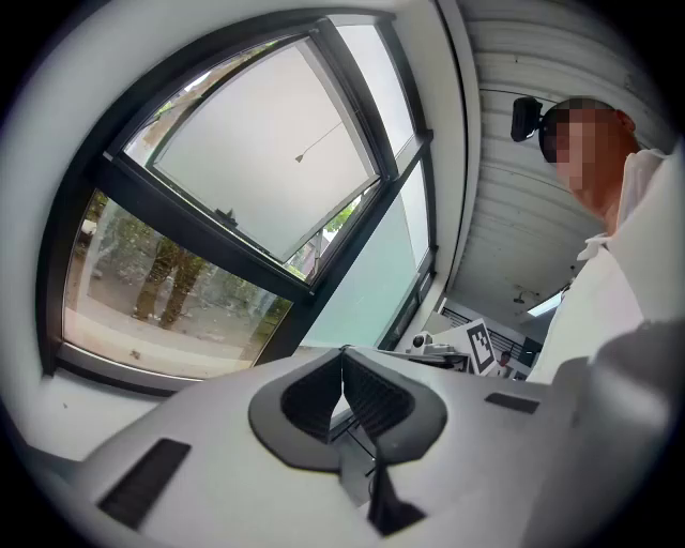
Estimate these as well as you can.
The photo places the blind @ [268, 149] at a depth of 0.54m.
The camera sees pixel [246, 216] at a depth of 0.67m.
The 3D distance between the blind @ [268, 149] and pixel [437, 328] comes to 3.30m.
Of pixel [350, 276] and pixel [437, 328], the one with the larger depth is pixel [437, 328].
